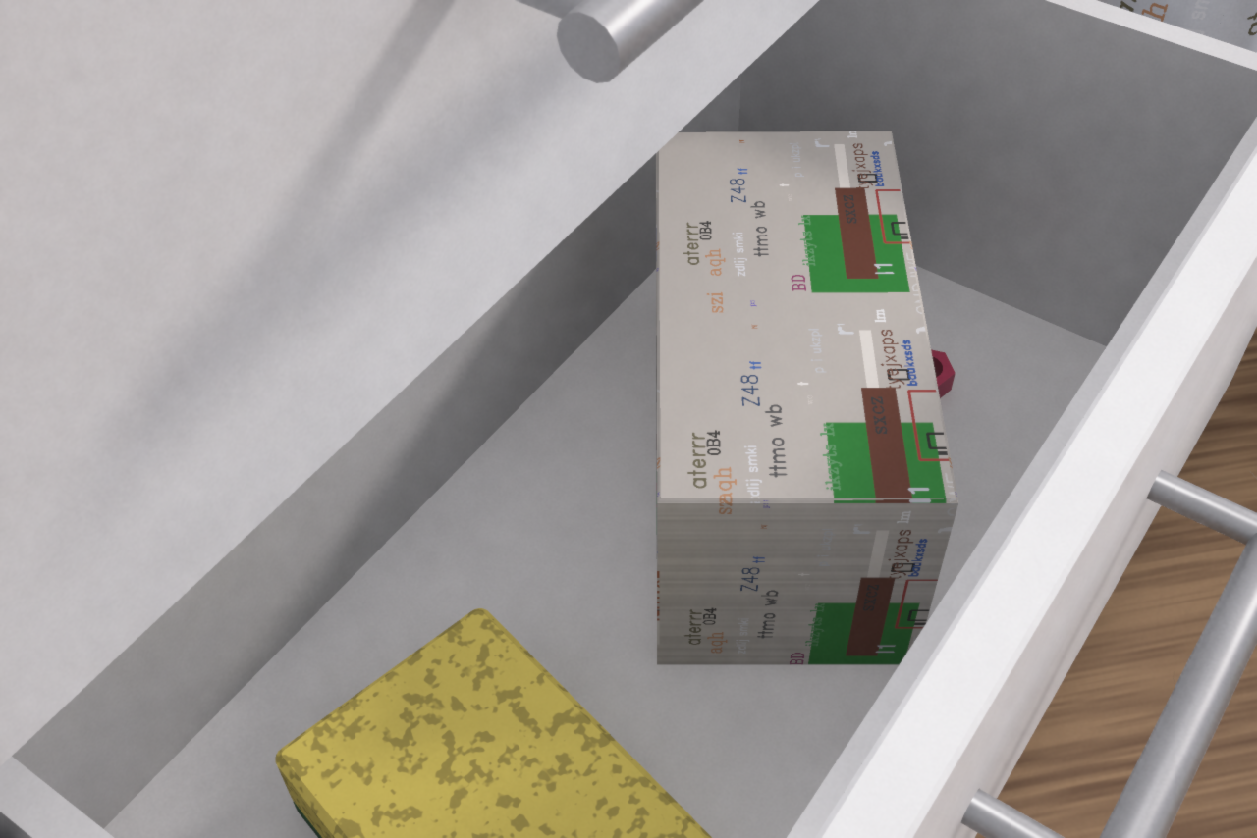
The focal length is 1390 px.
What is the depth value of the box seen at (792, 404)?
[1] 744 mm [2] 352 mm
2
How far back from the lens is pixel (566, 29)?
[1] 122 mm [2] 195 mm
2
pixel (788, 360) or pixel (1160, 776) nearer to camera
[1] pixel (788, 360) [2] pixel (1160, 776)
2
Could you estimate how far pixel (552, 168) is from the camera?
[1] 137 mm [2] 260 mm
2
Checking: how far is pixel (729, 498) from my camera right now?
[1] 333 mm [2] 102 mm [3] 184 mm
1
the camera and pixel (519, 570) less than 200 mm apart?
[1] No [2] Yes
1
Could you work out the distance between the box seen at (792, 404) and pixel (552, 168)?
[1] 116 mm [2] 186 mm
1
